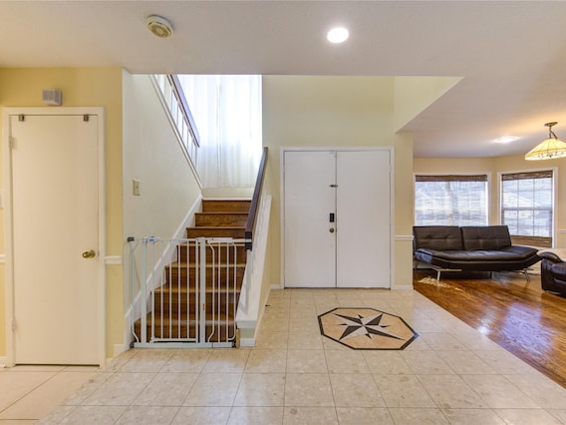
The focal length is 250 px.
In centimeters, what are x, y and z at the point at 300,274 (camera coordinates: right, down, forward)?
(27, 93, 372)

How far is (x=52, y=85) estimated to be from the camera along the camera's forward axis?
7.05 feet

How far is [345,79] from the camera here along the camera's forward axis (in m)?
3.68

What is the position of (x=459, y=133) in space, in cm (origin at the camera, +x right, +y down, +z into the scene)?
(265, -118, 364)

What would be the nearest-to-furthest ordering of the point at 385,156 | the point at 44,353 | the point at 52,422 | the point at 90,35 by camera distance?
the point at 52,422 < the point at 90,35 < the point at 44,353 < the point at 385,156

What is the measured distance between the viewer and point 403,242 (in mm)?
3662

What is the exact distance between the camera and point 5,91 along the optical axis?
2.14 meters

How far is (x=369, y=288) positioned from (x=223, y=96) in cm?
375

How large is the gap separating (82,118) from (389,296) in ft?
12.7

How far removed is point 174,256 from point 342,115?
9.90ft

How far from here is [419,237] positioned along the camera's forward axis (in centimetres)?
474

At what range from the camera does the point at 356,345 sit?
2154 mm

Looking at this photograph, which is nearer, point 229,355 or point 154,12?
point 154,12

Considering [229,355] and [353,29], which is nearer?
[353,29]

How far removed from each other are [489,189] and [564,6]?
187 inches

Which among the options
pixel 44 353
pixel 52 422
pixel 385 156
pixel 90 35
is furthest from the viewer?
pixel 385 156

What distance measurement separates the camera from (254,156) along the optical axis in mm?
4144

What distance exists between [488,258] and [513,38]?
11.9 ft

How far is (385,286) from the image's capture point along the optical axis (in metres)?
3.66

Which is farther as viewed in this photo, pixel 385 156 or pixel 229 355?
pixel 385 156

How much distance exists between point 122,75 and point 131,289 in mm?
1826

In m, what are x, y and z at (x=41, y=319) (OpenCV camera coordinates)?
(-2.00, 0.89, 2.14)

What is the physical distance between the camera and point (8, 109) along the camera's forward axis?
212 centimetres
